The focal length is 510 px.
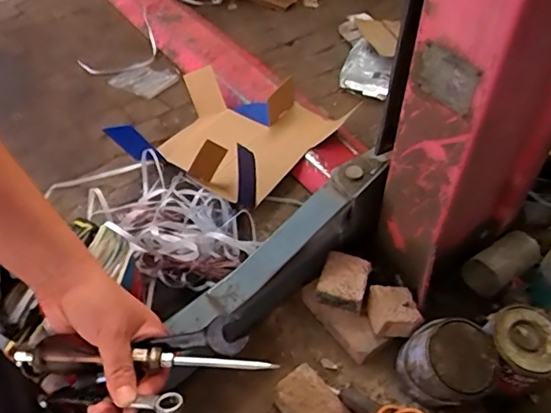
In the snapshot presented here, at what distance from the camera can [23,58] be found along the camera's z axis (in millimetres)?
2042

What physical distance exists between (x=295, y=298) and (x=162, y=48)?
1266 mm

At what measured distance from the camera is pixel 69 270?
41.6cm

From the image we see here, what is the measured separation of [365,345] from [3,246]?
0.90m

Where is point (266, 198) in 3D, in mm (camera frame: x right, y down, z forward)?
(-28, -25, 1547)

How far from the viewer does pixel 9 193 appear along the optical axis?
1.333 feet

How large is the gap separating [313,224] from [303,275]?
0.15 m

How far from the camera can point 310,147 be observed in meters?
1.61

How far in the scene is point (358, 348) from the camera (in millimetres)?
1147

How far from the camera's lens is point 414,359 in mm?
1031

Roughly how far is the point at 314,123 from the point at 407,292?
2.349ft

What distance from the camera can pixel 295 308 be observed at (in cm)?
129.6

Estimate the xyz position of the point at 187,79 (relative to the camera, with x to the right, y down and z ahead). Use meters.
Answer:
(-0.303, -0.437, 1.765)

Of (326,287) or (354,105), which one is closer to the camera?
(326,287)

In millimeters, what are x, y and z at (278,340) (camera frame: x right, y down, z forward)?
(8, 320, 1216)

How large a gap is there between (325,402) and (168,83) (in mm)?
1274

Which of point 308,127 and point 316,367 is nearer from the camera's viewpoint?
point 316,367

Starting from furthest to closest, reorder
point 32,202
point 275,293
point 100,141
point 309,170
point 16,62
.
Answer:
point 16,62 → point 100,141 → point 309,170 → point 275,293 → point 32,202

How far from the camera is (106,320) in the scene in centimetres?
39.8

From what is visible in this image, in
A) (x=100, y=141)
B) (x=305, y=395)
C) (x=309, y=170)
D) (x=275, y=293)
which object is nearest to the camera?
(x=305, y=395)

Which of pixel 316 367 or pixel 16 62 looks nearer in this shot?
pixel 316 367

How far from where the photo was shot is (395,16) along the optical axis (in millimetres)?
2041

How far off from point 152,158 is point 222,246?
37.5 centimetres
